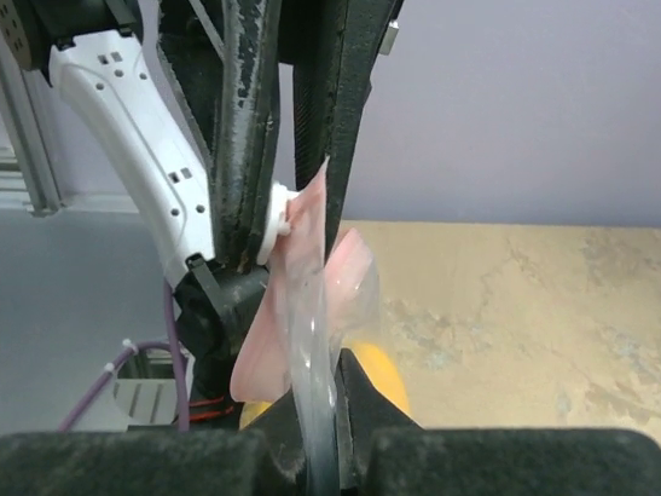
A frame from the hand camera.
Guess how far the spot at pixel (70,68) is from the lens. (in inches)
Roughly 14.9 in.
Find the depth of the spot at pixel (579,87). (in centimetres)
Roughly 62.8 cm.
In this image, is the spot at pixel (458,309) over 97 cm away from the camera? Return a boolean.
False
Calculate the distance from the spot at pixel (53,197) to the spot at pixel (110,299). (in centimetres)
Roughly 19.6 cm.
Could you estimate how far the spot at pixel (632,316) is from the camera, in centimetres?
Roughly 57.9 cm.
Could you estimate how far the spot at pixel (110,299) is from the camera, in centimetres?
Roughly 54.4 cm.
